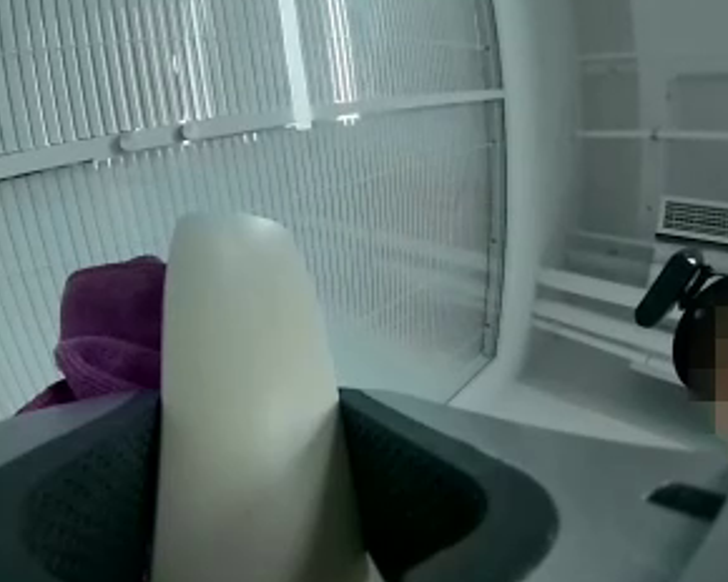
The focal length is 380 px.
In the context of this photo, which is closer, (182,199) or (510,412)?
(182,199)

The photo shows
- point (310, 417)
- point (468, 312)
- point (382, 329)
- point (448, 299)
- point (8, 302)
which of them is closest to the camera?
point (310, 417)

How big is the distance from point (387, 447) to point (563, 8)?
2.449 meters

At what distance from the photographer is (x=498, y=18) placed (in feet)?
3.900

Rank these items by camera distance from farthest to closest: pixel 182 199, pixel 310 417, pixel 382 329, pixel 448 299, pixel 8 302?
pixel 448 299 → pixel 382 329 → pixel 182 199 → pixel 8 302 → pixel 310 417

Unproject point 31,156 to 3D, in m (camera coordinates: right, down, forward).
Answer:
(-0.456, -0.171, 0.373)

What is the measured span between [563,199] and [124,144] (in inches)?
80.91

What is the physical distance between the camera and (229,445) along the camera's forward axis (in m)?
0.088

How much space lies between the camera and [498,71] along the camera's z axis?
49.68 inches

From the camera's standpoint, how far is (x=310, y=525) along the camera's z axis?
8.8 centimetres

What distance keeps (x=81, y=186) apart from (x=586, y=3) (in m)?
2.637

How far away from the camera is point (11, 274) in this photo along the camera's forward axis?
420mm

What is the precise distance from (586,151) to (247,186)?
85.59 inches

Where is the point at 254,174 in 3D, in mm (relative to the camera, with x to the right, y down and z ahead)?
(-205, -223, 686)

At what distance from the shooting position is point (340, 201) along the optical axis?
871mm

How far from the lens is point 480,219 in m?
1.421

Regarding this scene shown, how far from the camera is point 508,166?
1.415 m

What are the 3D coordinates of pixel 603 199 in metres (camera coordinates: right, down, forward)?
(1.408, -0.463, 2.114)

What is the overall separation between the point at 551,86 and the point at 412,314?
1.311 m

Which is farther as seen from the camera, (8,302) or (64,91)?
(8,302)

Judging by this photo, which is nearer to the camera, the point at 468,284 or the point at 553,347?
the point at 468,284

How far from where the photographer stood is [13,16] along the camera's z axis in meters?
0.293

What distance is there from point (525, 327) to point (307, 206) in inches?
58.50
